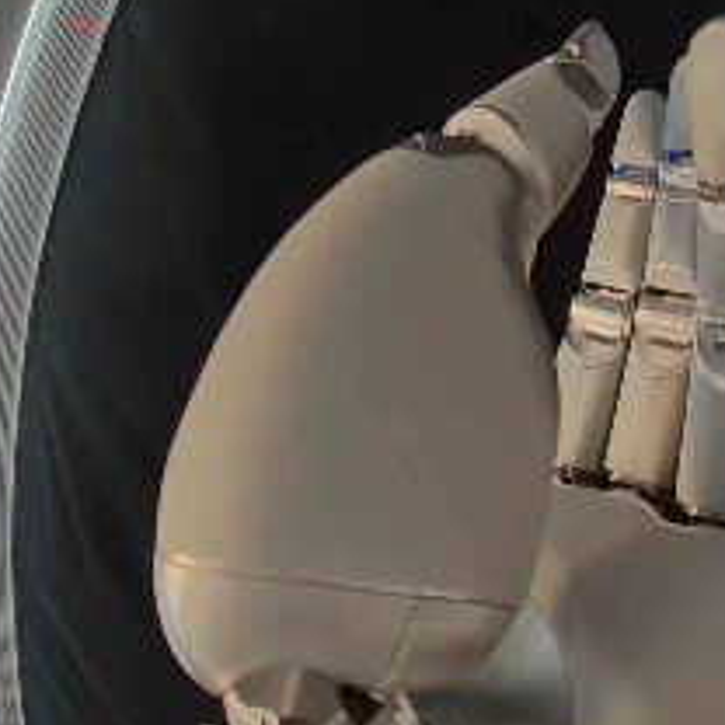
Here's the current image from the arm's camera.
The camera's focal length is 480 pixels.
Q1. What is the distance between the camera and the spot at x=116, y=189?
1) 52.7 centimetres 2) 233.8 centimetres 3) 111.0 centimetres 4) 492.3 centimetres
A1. 3

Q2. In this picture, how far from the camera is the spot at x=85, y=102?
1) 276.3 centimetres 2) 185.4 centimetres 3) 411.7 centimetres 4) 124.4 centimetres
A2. 4

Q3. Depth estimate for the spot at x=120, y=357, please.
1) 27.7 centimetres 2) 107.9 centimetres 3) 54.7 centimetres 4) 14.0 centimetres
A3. 2

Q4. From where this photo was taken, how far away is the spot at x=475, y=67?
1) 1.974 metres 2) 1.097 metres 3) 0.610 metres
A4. 3

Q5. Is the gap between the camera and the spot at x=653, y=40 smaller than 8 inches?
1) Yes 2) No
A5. 2

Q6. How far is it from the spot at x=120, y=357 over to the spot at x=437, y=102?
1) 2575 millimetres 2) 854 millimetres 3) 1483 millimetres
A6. 2

